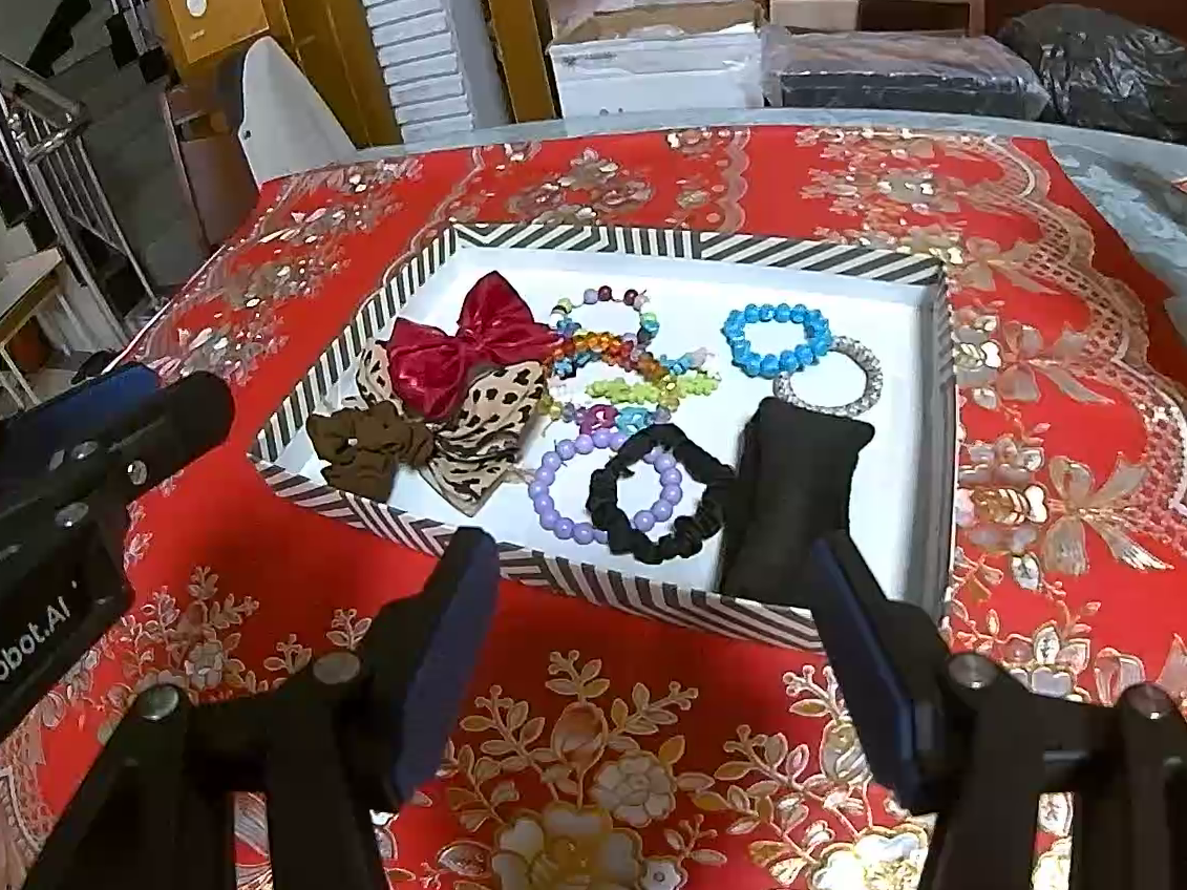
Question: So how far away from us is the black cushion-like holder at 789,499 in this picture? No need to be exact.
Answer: Roughly 23 centimetres

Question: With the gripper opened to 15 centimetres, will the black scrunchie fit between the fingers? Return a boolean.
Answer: True

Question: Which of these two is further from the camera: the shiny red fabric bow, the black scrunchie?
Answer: The shiny red fabric bow

